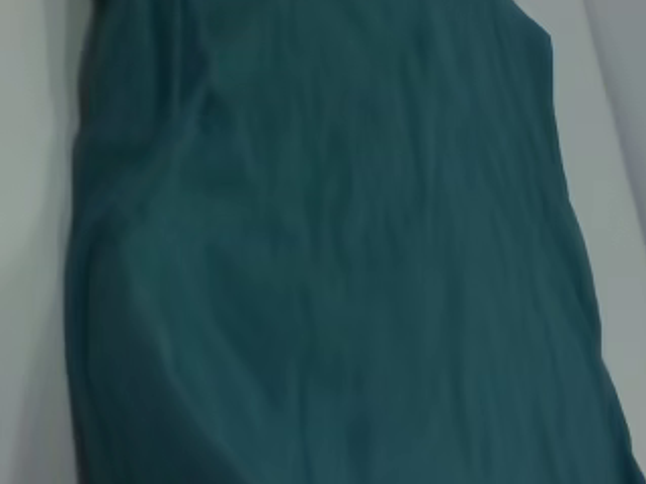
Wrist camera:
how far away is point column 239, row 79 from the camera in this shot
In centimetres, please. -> Point column 239, row 79 sits 37.2 cm from the camera.
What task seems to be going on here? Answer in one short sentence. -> The camera seems to be close to some cloth, perhaps to handle it, but the exact task isn't clear.
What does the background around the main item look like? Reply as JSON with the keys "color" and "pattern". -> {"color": "pale grey or off-white", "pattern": "plain"}
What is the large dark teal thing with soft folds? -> A piece of fabric
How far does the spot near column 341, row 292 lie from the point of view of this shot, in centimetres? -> The estimated depth of the spot near column 341, row 292 from the camera is 39.1 cm.
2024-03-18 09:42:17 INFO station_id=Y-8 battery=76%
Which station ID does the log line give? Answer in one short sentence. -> The station ID is Y-8.
